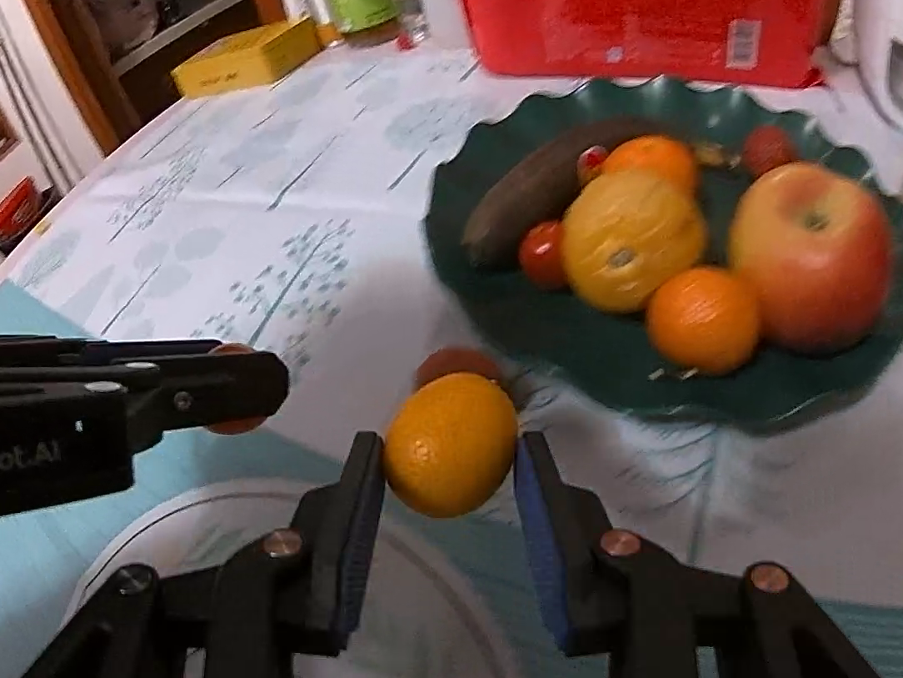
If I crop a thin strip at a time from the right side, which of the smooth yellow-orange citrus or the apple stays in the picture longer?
the smooth yellow-orange citrus
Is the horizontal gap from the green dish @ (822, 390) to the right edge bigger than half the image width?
no
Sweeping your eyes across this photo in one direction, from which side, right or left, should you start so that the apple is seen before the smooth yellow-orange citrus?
right
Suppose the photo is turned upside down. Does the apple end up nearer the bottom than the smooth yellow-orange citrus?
yes
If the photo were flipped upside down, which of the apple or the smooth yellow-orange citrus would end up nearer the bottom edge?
the apple
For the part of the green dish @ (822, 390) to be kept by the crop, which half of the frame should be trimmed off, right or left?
left
